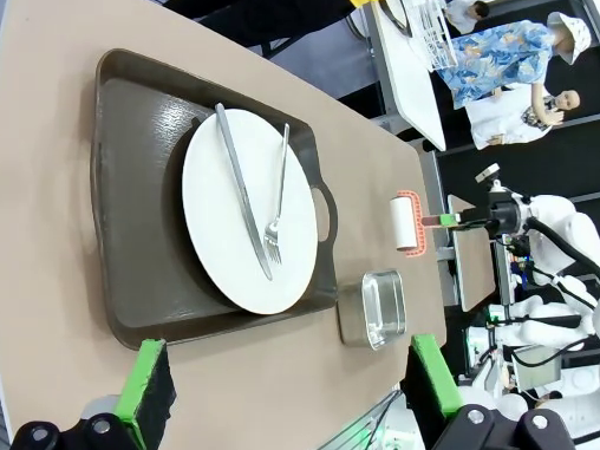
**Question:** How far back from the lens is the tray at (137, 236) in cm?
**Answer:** 39.0 centimetres

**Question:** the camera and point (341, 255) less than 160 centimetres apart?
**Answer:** yep

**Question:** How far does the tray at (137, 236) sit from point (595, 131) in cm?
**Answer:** 446.5 centimetres

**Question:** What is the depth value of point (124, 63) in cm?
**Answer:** 38.2 centimetres

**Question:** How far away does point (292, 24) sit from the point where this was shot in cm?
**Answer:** 111.2 centimetres

